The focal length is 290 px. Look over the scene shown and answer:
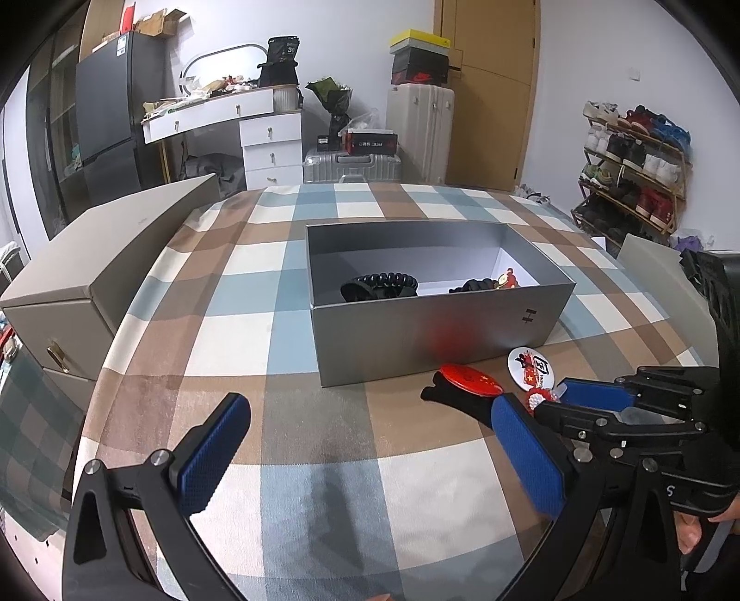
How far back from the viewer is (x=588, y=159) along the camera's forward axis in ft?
3.62

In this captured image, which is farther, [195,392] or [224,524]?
[195,392]

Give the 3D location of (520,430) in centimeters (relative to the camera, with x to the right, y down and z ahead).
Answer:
(5.0, 3.9, 8.1)

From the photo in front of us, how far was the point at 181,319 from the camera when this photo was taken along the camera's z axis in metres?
0.21

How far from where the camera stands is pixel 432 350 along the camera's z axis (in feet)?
0.56

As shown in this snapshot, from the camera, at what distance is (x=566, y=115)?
1.27 m

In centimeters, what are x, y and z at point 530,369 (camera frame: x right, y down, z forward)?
(11.5, 3.9, 18.0)

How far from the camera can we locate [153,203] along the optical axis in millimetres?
330

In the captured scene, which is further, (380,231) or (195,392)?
(380,231)

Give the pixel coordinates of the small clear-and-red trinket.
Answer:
(539, 398)

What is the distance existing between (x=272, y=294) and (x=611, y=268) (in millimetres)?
499

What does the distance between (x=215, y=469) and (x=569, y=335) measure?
0.28 m

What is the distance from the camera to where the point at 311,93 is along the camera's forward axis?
137.7cm

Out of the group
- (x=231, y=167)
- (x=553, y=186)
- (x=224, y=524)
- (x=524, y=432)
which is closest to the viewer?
(x=524, y=432)

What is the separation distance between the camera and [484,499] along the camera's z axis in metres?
0.12

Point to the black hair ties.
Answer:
(382, 285)

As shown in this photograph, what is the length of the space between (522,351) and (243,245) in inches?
12.09

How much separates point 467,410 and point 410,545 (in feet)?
0.29

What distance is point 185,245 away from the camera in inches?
12.03
